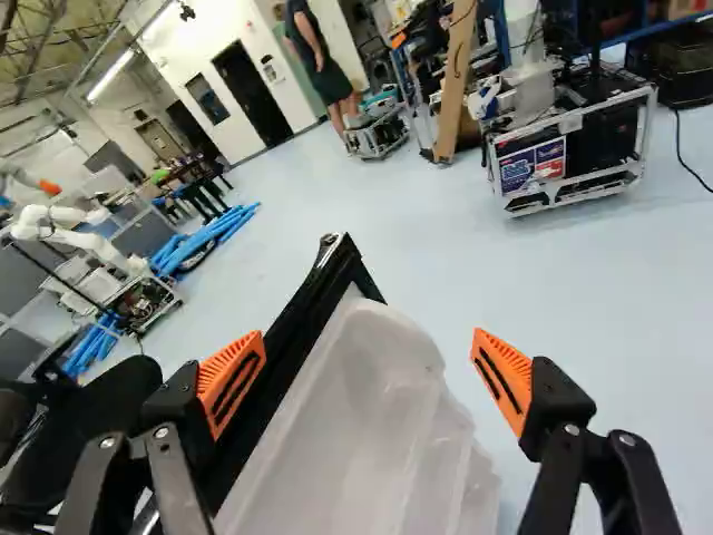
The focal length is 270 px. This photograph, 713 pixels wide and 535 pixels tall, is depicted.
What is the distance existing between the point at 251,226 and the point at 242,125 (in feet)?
16.877

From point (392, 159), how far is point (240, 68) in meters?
5.673

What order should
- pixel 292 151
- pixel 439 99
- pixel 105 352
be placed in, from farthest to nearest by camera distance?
pixel 292 151 > pixel 105 352 > pixel 439 99

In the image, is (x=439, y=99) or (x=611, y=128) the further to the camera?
(x=439, y=99)

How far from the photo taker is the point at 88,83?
6065 millimetres

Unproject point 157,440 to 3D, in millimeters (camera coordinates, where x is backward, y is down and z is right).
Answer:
(-99, 62, -80)

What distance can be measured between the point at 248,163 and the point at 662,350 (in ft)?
26.253

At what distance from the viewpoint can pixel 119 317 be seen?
2.248 meters

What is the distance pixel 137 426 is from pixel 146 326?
75.36 inches

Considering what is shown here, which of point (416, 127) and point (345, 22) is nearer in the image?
point (416, 127)

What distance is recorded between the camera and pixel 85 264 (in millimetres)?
2229

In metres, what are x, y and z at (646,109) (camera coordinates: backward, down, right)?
(-0.933, -0.618, 1.026)

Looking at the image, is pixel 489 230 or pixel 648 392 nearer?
pixel 648 392

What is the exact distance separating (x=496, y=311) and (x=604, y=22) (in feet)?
5.857

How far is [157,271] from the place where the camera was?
264.9 centimetres

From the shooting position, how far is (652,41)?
57.23 inches

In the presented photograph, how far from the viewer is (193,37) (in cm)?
558.5

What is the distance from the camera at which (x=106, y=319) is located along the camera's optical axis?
2408 mm

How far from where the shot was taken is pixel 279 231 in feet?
8.837

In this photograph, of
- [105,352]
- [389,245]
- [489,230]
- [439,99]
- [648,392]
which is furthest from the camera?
[105,352]

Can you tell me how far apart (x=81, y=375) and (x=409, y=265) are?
3.030 meters

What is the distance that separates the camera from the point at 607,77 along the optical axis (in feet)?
3.454

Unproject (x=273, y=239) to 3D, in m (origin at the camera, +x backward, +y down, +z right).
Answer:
(-2.611, -0.382, -0.918)
